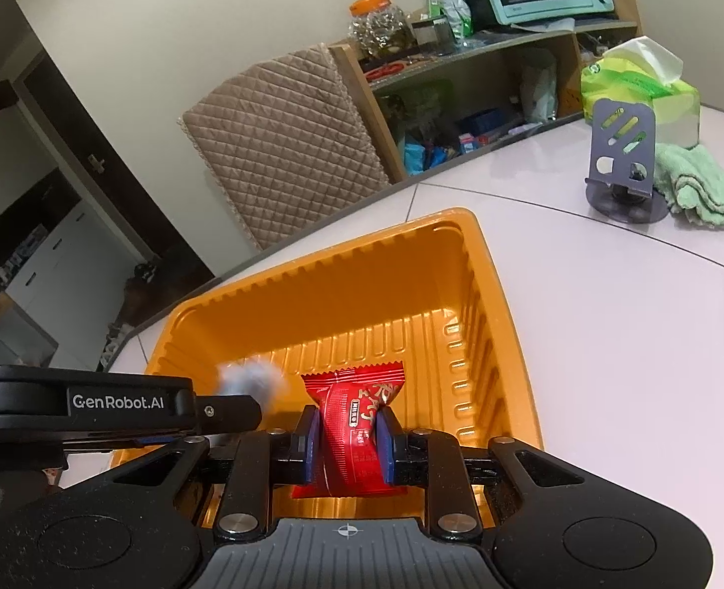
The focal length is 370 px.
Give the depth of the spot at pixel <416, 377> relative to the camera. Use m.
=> 0.247 meters
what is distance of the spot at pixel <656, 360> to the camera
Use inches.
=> 7.0 inches
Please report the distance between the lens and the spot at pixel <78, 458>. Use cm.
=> 33.8 centimeters
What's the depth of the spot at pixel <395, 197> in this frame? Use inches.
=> 17.0 inches
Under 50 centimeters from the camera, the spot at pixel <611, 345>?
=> yes
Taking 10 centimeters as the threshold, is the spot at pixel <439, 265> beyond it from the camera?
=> yes
